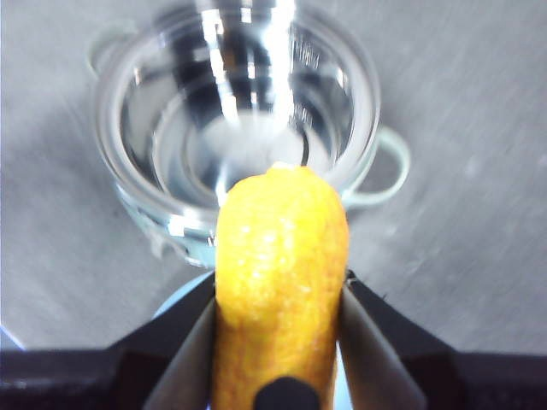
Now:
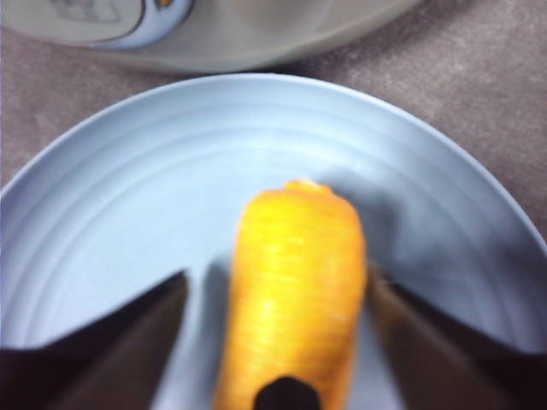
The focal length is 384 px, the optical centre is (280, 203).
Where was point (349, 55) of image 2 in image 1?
hidden
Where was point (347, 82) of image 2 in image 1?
hidden
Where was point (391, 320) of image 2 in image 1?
on the gripper
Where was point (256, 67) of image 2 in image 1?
hidden
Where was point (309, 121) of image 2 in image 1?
hidden
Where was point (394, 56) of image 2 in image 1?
hidden
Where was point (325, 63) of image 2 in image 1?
hidden
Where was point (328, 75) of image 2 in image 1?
hidden
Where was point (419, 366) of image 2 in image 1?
on the gripper
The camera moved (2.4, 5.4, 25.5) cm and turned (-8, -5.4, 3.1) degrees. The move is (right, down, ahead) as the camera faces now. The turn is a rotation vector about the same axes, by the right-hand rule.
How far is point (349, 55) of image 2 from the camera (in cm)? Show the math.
Match in image 1: hidden, so can't triangulate
Estimated depth ≈ 15.9 cm
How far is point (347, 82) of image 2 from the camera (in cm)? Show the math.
Match in image 1: hidden, so can't triangulate
Estimated depth ≈ 15.6 cm
